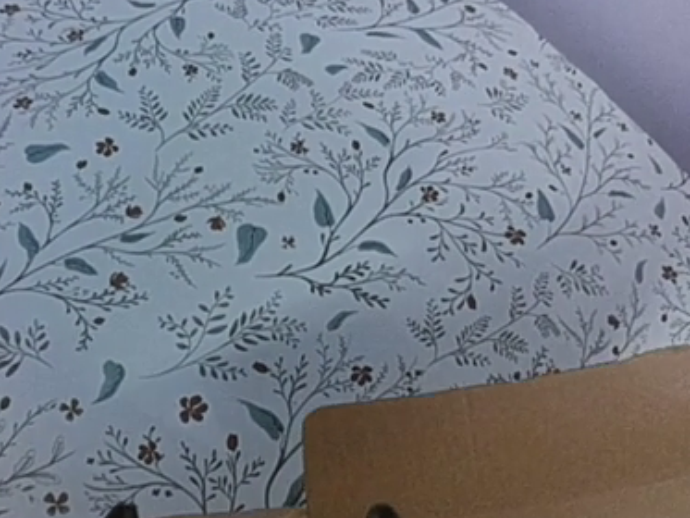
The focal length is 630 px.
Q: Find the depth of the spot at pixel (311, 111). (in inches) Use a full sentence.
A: From the viewpoint of this photo, the spot at pixel (311, 111) is 19.5 inches away.
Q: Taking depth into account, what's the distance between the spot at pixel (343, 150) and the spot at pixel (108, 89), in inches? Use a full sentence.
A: The direct distance between the spot at pixel (343, 150) and the spot at pixel (108, 89) works out to 7.5 inches.
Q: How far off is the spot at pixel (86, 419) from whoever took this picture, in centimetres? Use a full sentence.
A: The spot at pixel (86, 419) is at a depth of 32.0 centimetres.
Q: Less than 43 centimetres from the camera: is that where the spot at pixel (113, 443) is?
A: yes
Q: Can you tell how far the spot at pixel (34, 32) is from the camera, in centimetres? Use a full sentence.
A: Along the camera's viewing axis, the spot at pixel (34, 32) is 46.4 centimetres out.
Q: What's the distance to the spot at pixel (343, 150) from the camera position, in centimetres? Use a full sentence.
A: The distance from the camera to the spot at pixel (343, 150) is 48.1 centimetres.
